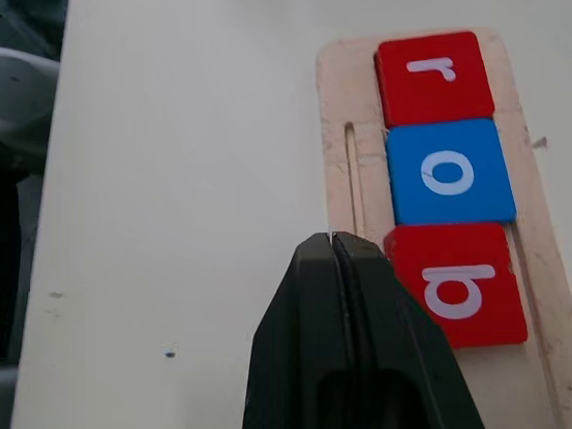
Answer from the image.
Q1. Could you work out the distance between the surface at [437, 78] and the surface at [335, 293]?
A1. 8 centimeters

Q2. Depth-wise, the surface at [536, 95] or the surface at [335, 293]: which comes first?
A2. the surface at [335, 293]

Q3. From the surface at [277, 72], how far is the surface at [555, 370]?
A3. 12 centimeters

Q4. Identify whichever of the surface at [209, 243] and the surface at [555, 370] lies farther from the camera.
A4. the surface at [209, 243]

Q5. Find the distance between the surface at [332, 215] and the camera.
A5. 12 centimeters

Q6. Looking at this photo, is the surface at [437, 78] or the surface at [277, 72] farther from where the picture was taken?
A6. the surface at [277, 72]

